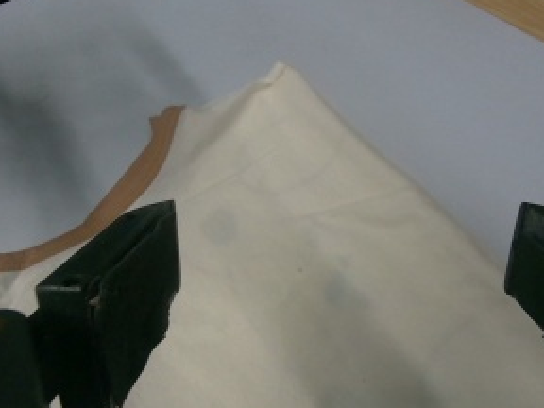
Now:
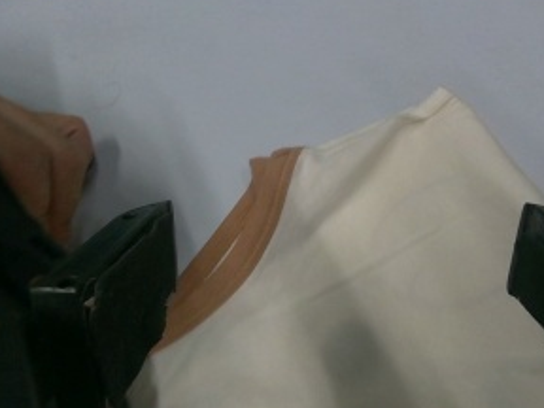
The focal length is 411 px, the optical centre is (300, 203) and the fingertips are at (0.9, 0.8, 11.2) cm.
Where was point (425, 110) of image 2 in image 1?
[271, 78]
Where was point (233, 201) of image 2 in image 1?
[138, 150]
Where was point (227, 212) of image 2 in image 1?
[134, 159]
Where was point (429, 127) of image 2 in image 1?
[275, 88]
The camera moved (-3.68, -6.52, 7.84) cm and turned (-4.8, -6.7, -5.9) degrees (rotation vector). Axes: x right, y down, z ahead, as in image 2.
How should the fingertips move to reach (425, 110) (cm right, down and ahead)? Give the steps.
Match in image 1: (271, 78)
Lens distortion: small
With the camera's turn undone = (271, 78) rotated by (4.8, 6.7, 5.9) degrees = (334, 39)
Shift in x = 334 - 425 = -91 px
Pixels from centre = 334 - 300 = 34 px
Depth = (focal length * move right - pixels from centre * move ahead) / shift = (411 * (-3.68) - 34 * 7.84) / (-91) = (-1512.48 - 266.56) / (-91) = -1779.04 / (-91) = 19.5 cm
Right of the camera = (x - centre x) * depth / focal length = (425 - 300) * 19.5 / 411 = 5.9 cm
Down from the camera = (y - centre y) * depth / focal length = (110 - 203) * 19.5 / 411 = -4.4 cm
Offset = (right, down, depth) - fingertips = (5.9, -4.4, 19.5) - (0.9, 0.8, 11.2) = (5.0, -5.2, 8.3) cm
If I closed now, would that point be between the fingertips? no
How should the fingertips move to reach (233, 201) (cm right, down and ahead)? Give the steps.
Match in image 1: (138, 150)
Lens distortion: small
With the camera's turn undone = (138, 150) rotated by (4.8, 6.7, 5.9) degrees = (197, 104)
Shift in y = 104 - 201 = -97 px
Pixels from centre = 104 - 203 = -99 px
Depth = (focal length * move down - pixels from centre * move ahead) / shift = (411 * (-6.52) - (-99) * 7.84) / (-97) = (-2679.72 - (-776.16)) / (-97) = -1903.56 / (-97) = 19.6 cm
Right of the camera = (x - centre x) * depth / focal length = (233 - 300) * 19.6 / 411 = -3.2 cm
Down from the camera = (y - centre y) * depth / focal length = (201 - 203) * 19.6 / 411 = -0.1 cm
Offset = (right, down, depth) - fingertips = (-3.2, -0.1, 19.6) - (0.9, 0.8, 11.2) = (-4.1, -0.9, 8.4) cm
If I closed now, would that point be between the fingertips? no
